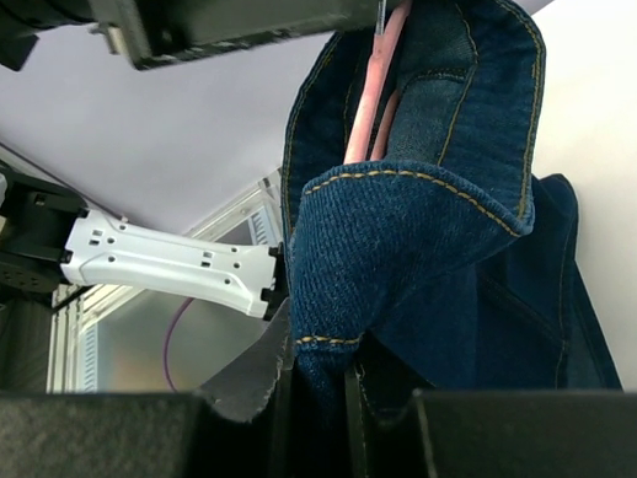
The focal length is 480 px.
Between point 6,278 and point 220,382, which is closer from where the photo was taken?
point 220,382

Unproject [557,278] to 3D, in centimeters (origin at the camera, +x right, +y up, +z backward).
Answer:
(21.1, -3.5, -41.9)

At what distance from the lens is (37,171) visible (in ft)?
2.180

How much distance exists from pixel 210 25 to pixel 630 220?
0.471 metres

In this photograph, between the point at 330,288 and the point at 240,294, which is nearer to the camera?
the point at 330,288

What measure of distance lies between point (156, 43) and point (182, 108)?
0.536 m

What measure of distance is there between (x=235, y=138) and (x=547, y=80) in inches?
17.34

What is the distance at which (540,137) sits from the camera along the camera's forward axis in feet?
1.895

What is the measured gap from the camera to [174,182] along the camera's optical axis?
0.764 m

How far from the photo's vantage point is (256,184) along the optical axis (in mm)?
807

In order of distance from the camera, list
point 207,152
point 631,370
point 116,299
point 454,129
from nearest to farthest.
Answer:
point 454,129
point 631,370
point 207,152
point 116,299

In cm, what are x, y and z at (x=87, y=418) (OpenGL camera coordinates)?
(-1.6, -1.3, -3.3)

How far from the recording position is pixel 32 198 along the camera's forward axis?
443 mm

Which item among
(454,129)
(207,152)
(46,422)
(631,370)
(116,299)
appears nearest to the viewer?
(46,422)

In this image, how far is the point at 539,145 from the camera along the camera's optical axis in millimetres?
571

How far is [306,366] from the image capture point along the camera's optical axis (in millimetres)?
97

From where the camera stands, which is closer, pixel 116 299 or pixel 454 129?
pixel 454 129

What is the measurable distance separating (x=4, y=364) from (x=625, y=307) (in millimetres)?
2876

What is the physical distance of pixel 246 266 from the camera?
474 millimetres

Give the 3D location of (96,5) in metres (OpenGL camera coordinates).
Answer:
(-0.079, 0.083, -0.172)

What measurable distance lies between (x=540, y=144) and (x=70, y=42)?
0.573m

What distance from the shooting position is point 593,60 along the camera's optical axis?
59.0 centimetres

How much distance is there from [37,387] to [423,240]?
8.555 ft
